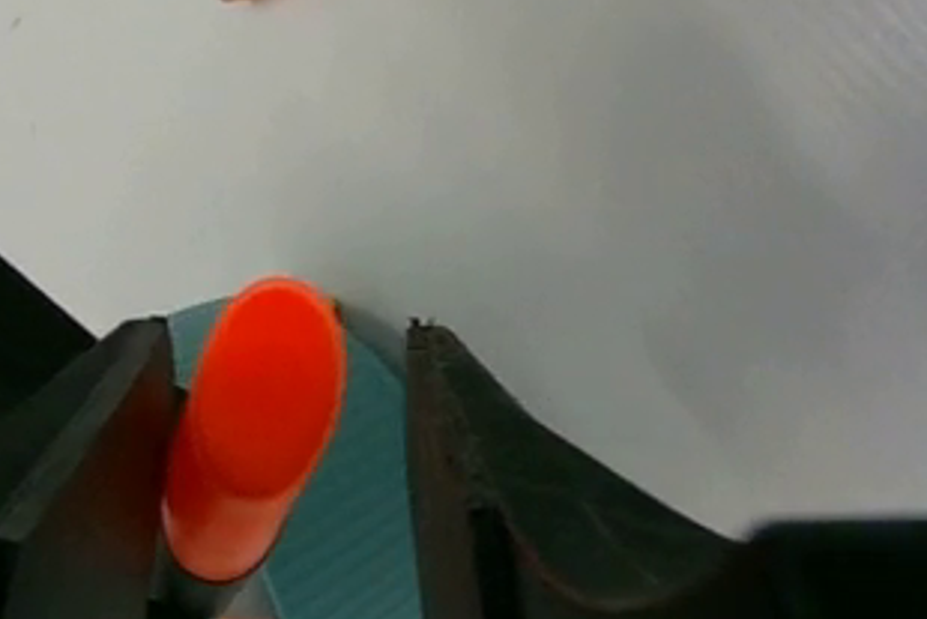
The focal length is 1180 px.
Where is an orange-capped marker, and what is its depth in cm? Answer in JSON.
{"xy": [273, 372], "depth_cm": 12.7}
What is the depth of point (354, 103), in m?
0.368
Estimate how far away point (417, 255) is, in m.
0.365
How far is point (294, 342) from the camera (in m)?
0.128
